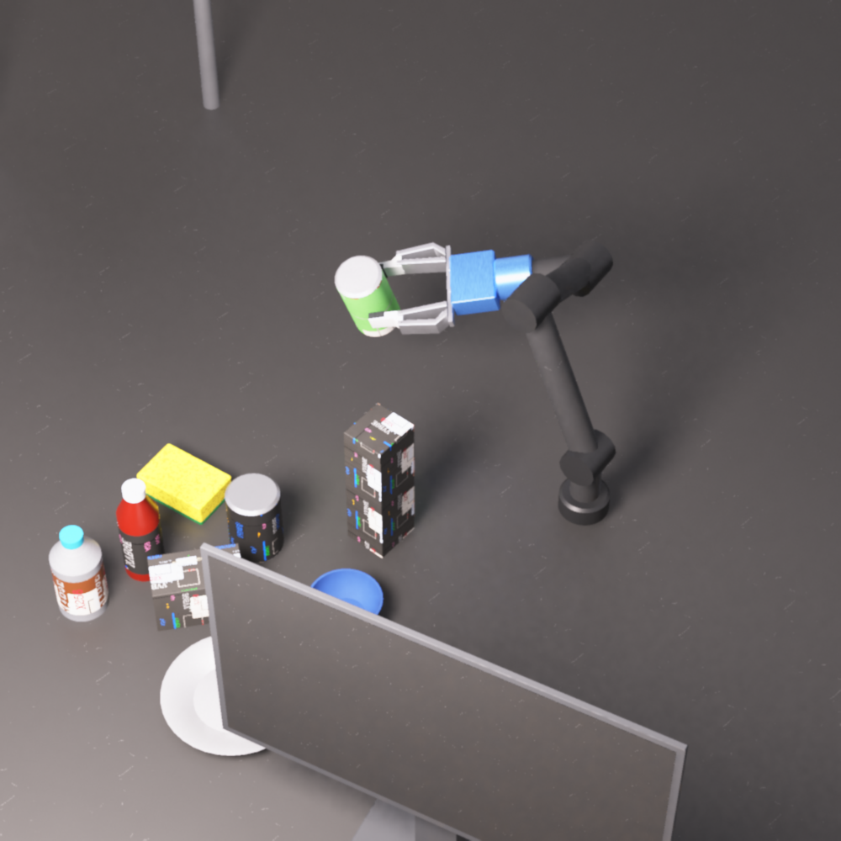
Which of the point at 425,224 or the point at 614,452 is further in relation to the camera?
the point at 425,224

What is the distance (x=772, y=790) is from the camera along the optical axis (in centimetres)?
265.6

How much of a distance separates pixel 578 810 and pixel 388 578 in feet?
2.14

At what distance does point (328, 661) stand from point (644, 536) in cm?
72.8

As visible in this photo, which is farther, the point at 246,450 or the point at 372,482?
the point at 246,450

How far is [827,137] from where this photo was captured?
3.50 meters

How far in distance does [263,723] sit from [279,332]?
0.85 m

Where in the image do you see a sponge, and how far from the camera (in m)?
(185, 483), 2.946 m

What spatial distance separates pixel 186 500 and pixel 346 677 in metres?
0.65

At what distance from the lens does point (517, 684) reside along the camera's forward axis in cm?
219.0

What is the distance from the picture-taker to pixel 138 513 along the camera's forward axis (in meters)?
2.79

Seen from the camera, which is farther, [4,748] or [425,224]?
[425,224]

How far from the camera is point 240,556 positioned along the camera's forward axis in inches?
113.86

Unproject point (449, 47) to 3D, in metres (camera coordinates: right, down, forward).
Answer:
(0.050, -0.643, 3.655)

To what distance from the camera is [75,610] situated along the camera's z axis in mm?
2816

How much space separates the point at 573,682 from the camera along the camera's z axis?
108.90 inches

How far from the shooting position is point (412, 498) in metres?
2.89

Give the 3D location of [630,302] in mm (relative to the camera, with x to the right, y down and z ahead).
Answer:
(320, -180, 3237)
